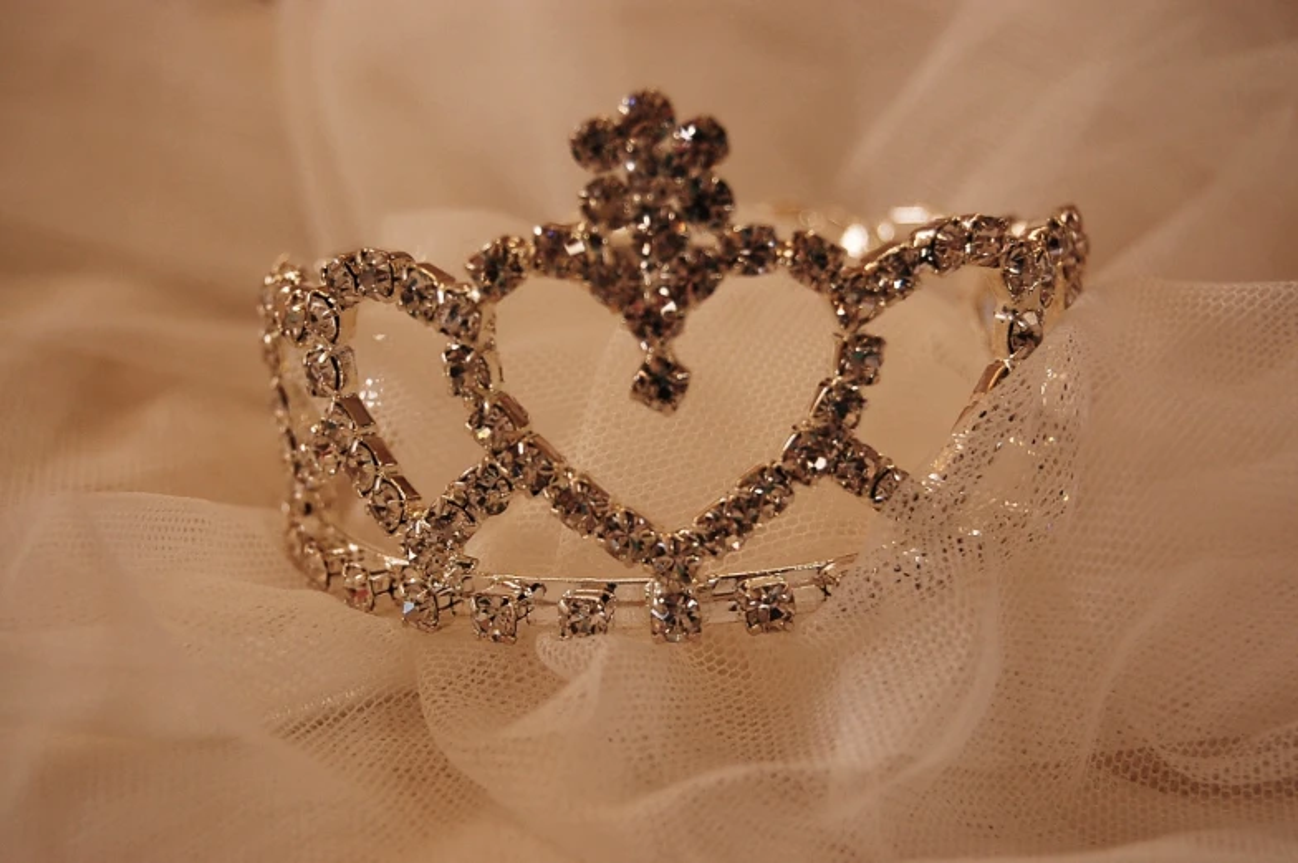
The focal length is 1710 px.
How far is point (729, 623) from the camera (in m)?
0.138
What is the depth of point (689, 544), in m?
0.135
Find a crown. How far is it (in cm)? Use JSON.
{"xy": [653, 290], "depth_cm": 13.0}
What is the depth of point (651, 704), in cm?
12.9
